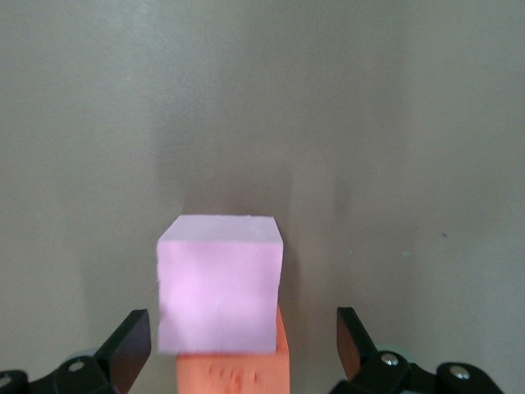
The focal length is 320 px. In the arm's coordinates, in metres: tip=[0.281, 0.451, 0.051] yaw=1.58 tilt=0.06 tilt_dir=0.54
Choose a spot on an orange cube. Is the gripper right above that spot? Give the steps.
Orange cube: at (237, 373)
Going straight down, the gripper lands at: (243, 313)
Error right in the image ≈ -0.003 m
Error up in the image ≈ -0.029 m
Image right, in the arm's axes = (cos(yaw), sin(yaw)) = (cos(1.58), sin(1.58)) = (-0.009, 1.000)
Image up, in the arm's axes = (-sin(yaw), cos(yaw)) = (-1.000, -0.009)
Move = error right × image right + error up × image up = -0.003 × (-0.009, 1.000) + (-0.029) × (-1.000, -0.009) = (0.029, -0.003) m
New position = tip + move = (0.281, 0.451) + (0.029, -0.003) = (0.310, 0.448) m
Length of the move = √(0.029² + (-0.003)²) = 0.029 m
Lined up (within 0.02 m)? 0.029 ≥ 0.02, so no
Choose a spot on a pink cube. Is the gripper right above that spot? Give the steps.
Pink cube: at (221, 280)
Going straight down, the gripper lands at: (243, 313)
Error right in the image ≈ -0.010 m
Error up in the image ≈ 0.024 m
Image right, in the arm's axes = (cos(yaw), sin(yaw)) = (cos(1.58), sin(1.58)) = (-0.009, 1.000)
Image up, in the arm's axes = (-sin(yaw), cos(yaw)) = (-1.000, -0.009)
Move = error right × image right + error up × image up = -0.010 × (-0.009, 1.000) + 0.024 × (-1.000, -0.009) = (-0.024, -0.010) m
New position = tip + move = (0.281, 0.451) + (-0.024, -0.010) = (0.257, 0.441) m
Length of the move = √((-0.024)² + (-0.010)²) = 0.026 m
Lined up (within 0.02 m)? 0.026 ≥ 0.02, so no
